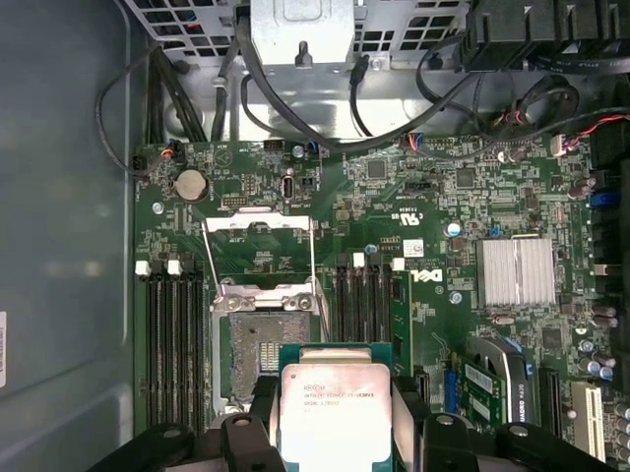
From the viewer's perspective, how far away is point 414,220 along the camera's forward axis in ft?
0.84

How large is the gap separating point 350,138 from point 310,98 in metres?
0.04

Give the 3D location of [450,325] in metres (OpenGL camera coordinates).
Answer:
(0.089, -0.055, -0.251)

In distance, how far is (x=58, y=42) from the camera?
192 mm

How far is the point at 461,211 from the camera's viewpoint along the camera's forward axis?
25.6 centimetres

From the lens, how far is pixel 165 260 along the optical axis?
0.845 feet

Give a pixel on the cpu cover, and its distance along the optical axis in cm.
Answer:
[236,223], 25.0 cm

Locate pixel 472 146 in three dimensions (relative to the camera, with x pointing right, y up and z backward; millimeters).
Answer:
(106, 63, -258)

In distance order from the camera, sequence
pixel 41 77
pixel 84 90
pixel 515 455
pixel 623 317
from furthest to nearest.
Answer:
pixel 623 317, pixel 84 90, pixel 41 77, pixel 515 455

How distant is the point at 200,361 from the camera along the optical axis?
0.825 feet

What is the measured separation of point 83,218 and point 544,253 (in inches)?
10.74

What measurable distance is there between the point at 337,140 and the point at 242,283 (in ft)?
0.38

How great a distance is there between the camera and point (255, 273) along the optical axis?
10.10 inches

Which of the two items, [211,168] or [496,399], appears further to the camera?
[211,168]

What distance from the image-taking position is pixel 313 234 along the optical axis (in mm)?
255

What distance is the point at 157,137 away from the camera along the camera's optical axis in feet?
0.91

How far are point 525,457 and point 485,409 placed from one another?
0.357 feet

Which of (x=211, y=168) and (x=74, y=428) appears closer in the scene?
(x=74, y=428)

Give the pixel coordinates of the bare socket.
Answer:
[264, 344]
